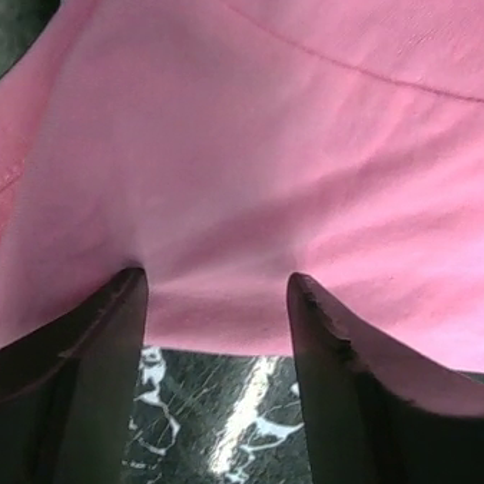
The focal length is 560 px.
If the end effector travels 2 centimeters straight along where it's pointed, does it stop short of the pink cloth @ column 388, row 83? yep
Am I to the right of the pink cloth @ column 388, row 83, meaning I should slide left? nope
